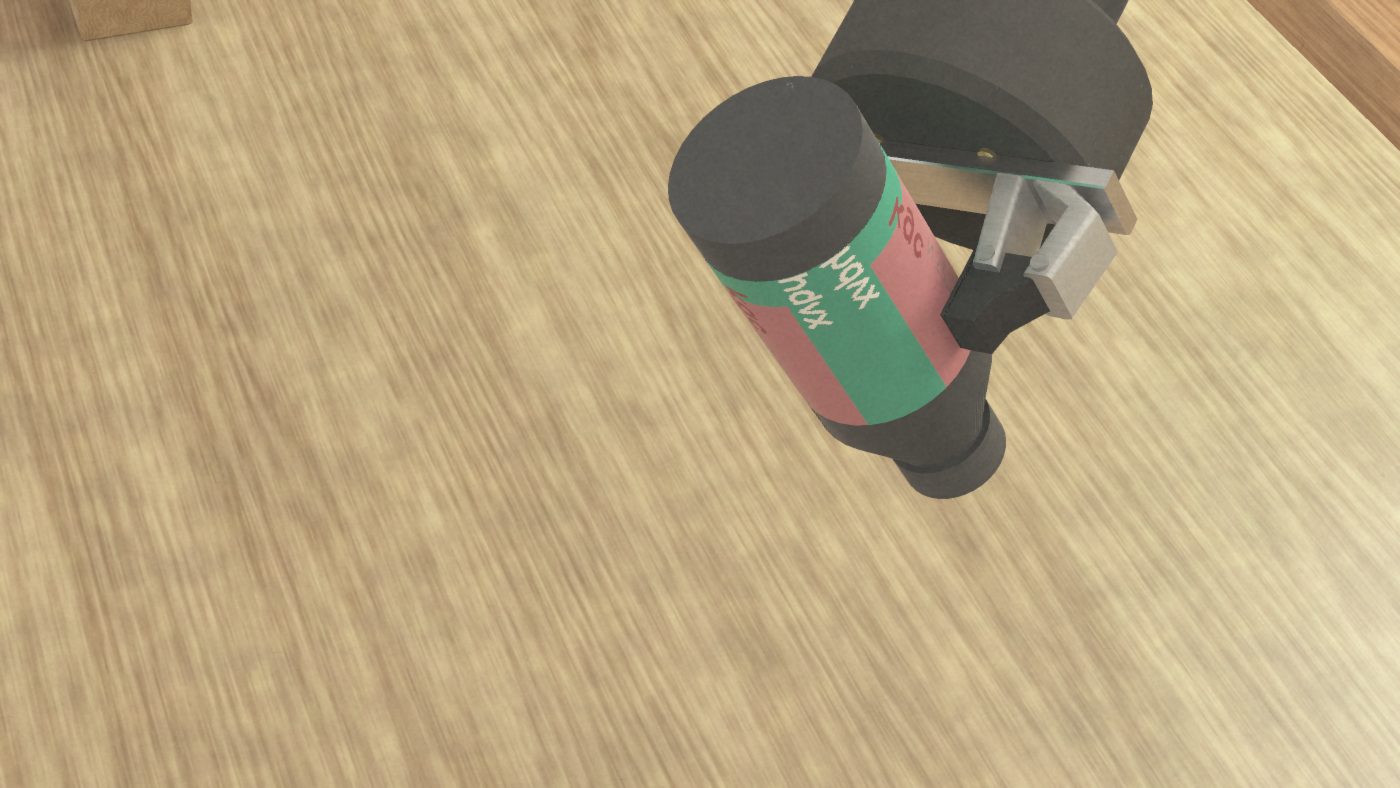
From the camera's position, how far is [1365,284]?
230.5 centimetres

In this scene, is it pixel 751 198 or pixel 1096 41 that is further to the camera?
pixel 1096 41

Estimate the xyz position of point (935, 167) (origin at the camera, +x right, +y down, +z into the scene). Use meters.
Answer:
(0.061, -0.058, 0.630)

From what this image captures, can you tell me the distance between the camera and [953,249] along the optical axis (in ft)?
7.625

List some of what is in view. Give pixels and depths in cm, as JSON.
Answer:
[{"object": "bottle", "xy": [839, 277], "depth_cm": 57.6}]

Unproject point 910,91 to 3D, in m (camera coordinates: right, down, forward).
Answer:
(0.053, -0.076, 0.616)

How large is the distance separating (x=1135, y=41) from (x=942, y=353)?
2.081m

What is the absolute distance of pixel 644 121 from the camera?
97.22 inches

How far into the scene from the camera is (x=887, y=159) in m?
0.584

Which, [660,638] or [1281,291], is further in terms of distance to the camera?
[1281,291]

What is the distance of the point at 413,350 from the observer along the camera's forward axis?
7.159 ft

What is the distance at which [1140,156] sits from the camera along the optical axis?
245.3cm

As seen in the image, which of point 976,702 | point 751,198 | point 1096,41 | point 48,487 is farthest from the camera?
point 48,487

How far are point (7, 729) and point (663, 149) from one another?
91.6cm

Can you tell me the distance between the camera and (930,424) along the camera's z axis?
62.1 cm

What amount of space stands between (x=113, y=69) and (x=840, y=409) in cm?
202.3

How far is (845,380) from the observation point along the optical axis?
0.604 metres

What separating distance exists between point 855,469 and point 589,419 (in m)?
0.234
